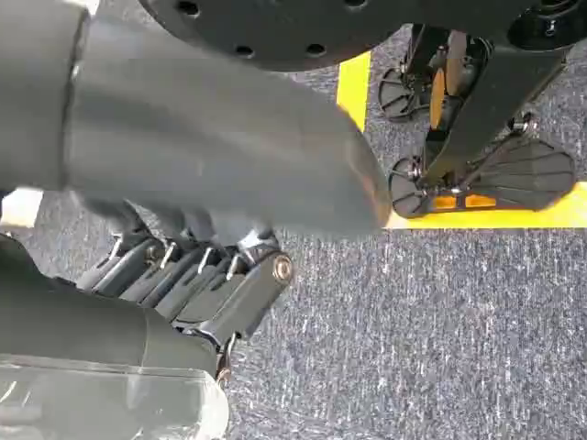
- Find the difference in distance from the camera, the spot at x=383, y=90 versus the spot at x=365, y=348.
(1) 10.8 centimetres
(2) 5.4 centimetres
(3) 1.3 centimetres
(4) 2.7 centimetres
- 1
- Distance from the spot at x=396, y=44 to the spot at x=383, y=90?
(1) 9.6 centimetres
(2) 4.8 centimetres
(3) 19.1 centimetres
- 1
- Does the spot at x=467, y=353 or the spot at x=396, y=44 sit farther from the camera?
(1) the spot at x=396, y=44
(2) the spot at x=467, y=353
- 1
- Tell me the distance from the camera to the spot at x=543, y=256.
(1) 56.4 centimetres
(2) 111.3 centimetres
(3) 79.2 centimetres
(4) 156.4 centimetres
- 1
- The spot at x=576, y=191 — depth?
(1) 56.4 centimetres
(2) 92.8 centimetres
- 1
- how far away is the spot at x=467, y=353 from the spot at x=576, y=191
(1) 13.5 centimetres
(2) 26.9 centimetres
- 2
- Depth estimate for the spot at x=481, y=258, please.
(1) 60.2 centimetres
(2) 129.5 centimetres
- 1
